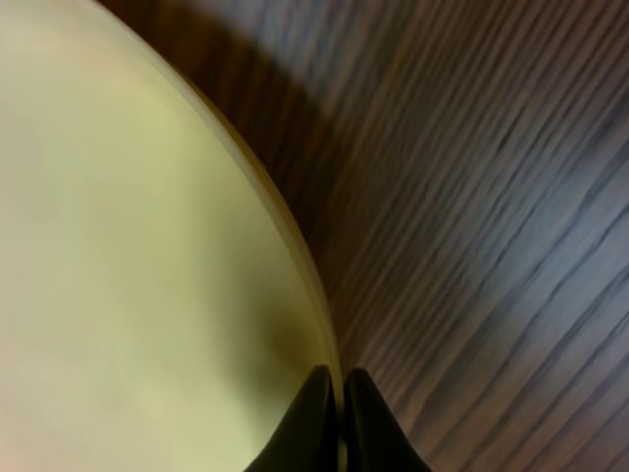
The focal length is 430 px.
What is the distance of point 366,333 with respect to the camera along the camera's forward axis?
0.404ft

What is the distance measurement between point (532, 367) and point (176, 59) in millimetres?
127

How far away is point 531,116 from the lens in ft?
0.316

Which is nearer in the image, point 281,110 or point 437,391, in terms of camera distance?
point 281,110

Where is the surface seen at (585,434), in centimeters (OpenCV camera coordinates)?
(8.5, 6.2, 12.8)

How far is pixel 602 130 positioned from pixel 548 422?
89 mm

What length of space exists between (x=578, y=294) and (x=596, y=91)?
0.052 metres

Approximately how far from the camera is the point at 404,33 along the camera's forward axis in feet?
0.307

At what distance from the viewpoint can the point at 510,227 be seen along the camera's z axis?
0.106 m

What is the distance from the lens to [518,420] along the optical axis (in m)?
0.129

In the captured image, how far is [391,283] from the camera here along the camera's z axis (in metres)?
0.117

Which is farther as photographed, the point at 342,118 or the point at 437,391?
the point at 437,391

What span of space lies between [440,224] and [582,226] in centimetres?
3.6

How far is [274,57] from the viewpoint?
0.325 ft

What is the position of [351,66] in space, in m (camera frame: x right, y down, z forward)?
(0.009, -0.039, 0.098)

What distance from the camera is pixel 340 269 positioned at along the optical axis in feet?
0.383

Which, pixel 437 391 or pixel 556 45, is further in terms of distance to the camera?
pixel 437 391
